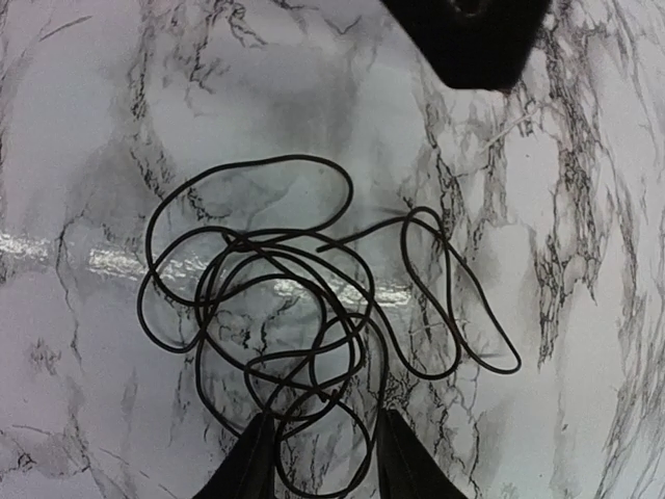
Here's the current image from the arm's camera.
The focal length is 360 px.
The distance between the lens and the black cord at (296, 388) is 133 millimeters.
